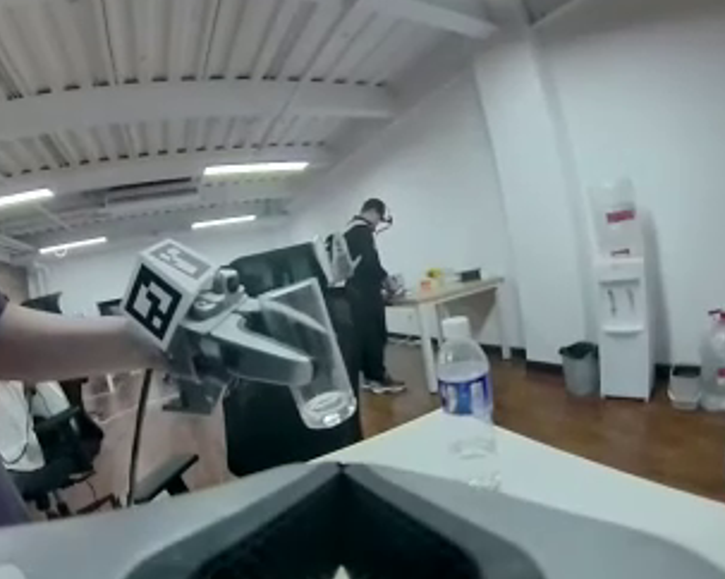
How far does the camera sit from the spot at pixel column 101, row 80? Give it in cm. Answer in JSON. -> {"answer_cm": 238.3}
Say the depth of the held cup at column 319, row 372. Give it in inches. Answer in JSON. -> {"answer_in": 12.2}
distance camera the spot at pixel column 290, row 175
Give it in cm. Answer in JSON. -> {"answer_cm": 535.4}
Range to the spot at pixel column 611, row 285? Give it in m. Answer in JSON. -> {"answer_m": 1.860}
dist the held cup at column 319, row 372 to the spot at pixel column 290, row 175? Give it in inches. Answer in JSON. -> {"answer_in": 215.4}
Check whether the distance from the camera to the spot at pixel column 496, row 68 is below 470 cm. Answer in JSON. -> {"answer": true}
